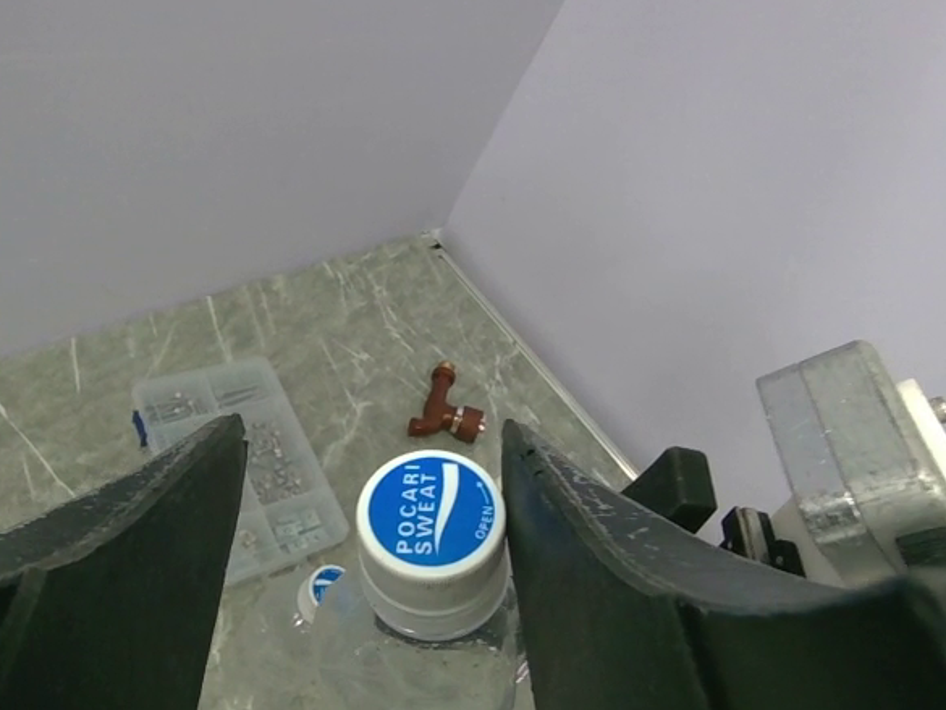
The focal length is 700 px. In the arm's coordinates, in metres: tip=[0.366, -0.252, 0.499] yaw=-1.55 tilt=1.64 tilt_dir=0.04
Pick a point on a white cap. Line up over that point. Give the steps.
White cap: at (429, 510)
Where the gripper would land: below the image
Gap right in the image ≈ 0.011 m
Gap up in the image ≈ -0.019 m, ignoring height (the point only appears above the landing spot because of the viewpoint)
Image right, in the arm's axes = (cos(yaw), sin(yaw)) = (cos(-1.55), sin(-1.55)) = (0.021, -1.000)
Image up, in the arm's axes = (-sin(yaw), cos(yaw)) = (1.000, 0.021)
Move = gap right × image right + gap up × image up = 0.011 × (0.021, -1.000) + (-0.019) × (1.000, 0.021) = (-0.019, -0.011) m
Goal = tip + move = (0.366, -0.252) + (-0.019, -0.011) = (0.347, -0.263) m
Distance to move = √((-0.019)² + (-0.011)²) = 0.022 m
Already lined up (within 0.02 m)? 0.022 ≥ 0.02, so no
